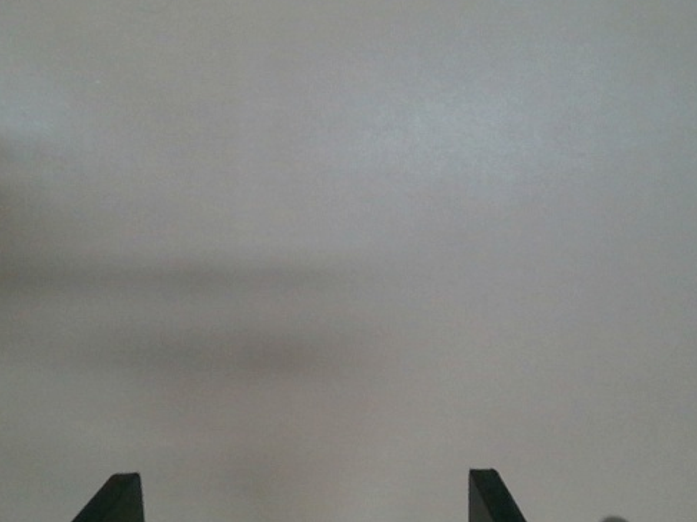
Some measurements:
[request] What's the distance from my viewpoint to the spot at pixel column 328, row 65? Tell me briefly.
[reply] Looks like 60.5 cm.
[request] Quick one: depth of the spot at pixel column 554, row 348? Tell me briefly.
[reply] The depth is 63.5 cm.
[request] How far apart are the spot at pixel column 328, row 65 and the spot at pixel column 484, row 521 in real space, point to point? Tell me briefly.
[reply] Best guess: 54.8 cm.
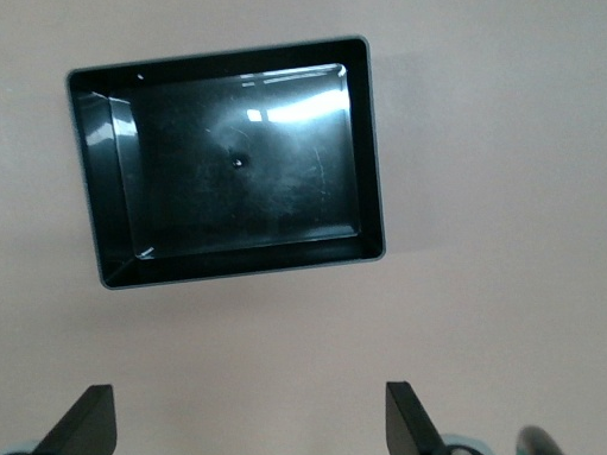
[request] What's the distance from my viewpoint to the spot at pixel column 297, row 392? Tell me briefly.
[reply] Looks like 64.8 cm.
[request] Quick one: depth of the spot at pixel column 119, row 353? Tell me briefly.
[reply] The depth is 63.1 cm.
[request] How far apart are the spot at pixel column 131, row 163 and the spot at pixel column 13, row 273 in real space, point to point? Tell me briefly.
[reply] Best guess: 22.7 cm.
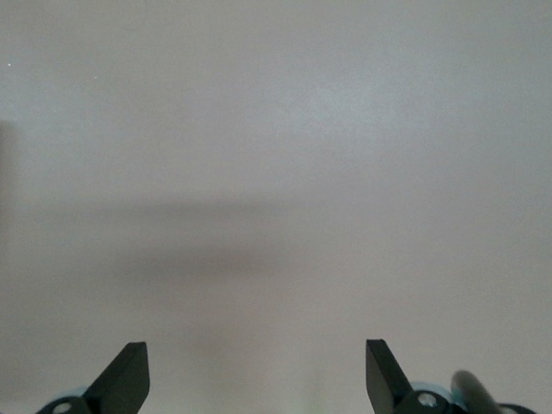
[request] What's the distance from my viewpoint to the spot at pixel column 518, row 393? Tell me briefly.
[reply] Looks like 66.8 cm.
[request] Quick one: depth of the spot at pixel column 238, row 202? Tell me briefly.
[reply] The depth is 63.3 cm.
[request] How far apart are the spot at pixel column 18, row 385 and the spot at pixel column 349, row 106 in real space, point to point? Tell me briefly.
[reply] Best guess: 79.7 cm.
